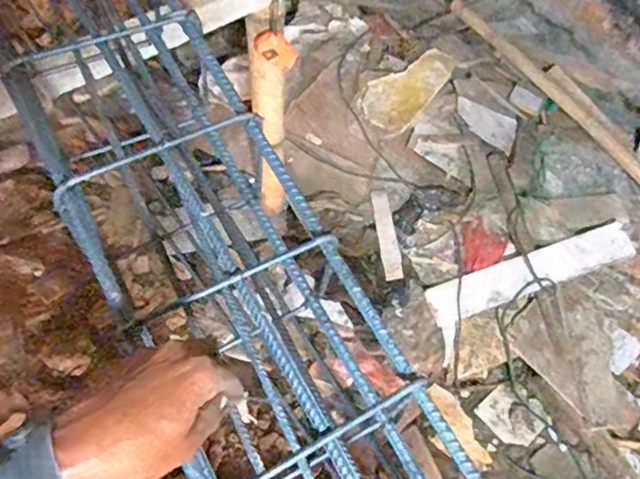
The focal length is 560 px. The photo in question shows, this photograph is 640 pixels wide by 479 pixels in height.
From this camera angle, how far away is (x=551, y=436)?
1.341 m

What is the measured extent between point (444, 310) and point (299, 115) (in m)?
0.658

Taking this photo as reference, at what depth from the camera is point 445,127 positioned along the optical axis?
5.235 ft

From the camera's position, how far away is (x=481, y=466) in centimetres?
130.7

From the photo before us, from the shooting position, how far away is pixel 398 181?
151.5 centimetres

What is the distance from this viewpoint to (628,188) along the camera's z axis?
5.379 feet

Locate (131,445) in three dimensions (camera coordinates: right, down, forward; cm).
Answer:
(-11.1, 12.2, 33.0)

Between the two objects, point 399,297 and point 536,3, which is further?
point 536,3

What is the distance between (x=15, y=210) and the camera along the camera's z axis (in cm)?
157.4

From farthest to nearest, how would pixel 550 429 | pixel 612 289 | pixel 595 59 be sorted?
pixel 595 59 → pixel 612 289 → pixel 550 429

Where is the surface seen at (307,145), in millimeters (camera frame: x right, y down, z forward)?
(-35, -258, 1530)

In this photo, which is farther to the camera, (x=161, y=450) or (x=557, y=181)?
(x=557, y=181)

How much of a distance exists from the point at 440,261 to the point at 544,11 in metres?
0.979

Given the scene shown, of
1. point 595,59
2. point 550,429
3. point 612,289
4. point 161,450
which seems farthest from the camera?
point 595,59

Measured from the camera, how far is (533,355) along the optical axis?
1398 millimetres

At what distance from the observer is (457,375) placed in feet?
4.482

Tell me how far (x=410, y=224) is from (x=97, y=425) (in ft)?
3.980

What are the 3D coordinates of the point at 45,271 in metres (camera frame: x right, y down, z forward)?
(-0.723, 0.085, 1.472)

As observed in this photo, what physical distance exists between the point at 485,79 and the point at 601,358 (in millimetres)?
864

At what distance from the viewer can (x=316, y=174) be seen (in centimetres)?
151.8

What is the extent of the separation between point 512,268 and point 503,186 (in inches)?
9.49

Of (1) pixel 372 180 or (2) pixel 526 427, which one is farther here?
(1) pixel 372 180

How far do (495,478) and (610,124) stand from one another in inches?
43.87
